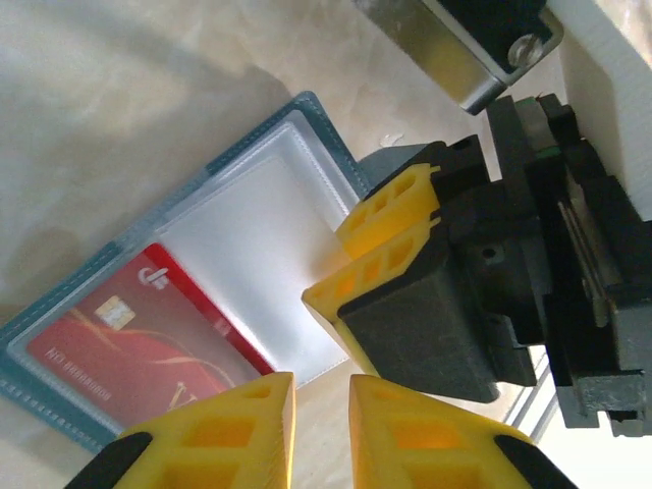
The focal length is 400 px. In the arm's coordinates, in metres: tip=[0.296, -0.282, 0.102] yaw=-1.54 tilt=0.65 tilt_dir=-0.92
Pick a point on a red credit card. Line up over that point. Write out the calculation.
Red credit card: at (146, 346)
Spot straight below the gripper: (212, 313)
Error right in the image ≈ -0.026 m
Error up in the image ≈ -0.010 m
Image right, in the arm's axes = (cos(yaw), sin(yaw)) = (cos(-1.54), sin(-1.54)) = (0.031, -1.000)
Image up, in the arm's axes = (-sin(yaw), cos(yaw)) = (1.000, 0.031)
Move = error right × image right + error up × image up = -0.026 × (0.031, -1.000) + (-0.010) × (1.000, 0.031) = (-0.011, 0.026) m
New position = tip + move = (0.296, -0.282) + (-0.011, 0.026) = (0.285, -0.256) m
Distance to move = √((-0.011)² + 0.026²) = 0.028 m
Lined up already (within 0.02 m)? 0.028 ≥ 0.02, so no
